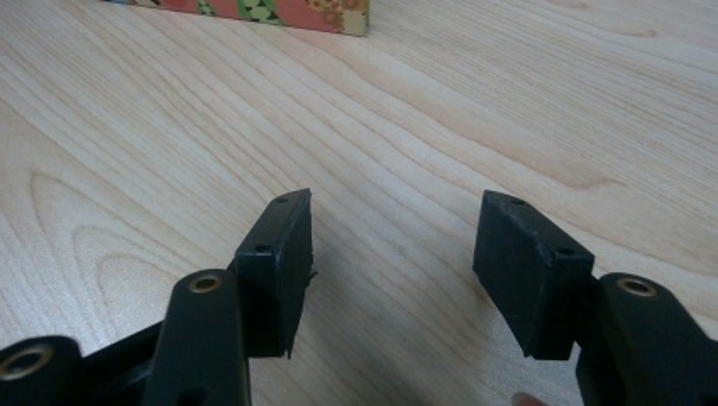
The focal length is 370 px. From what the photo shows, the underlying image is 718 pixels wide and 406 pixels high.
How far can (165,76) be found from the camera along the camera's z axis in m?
0.153

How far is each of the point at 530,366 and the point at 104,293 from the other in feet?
0.399

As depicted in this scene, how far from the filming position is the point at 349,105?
5.75 inches

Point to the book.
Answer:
(280, 14)

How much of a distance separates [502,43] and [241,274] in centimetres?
15.8

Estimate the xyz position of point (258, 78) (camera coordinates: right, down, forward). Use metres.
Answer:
(-0.042, -0.052, 0.153)

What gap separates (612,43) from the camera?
0.554ft

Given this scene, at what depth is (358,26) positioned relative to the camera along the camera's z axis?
165mm

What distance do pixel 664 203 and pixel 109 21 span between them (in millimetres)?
243

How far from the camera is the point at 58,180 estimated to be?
126mm

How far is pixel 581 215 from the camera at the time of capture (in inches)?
4.80

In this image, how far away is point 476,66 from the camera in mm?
159

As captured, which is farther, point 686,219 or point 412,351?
point 686,219

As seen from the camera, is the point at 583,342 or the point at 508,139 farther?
the point at 508,139

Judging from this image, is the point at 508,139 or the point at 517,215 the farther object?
the point at 508,139

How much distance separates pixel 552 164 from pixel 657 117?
54 millimetres

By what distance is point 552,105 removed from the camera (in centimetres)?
14.8

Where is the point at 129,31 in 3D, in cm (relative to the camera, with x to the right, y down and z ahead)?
(-10.6, -7.9, 16.9)
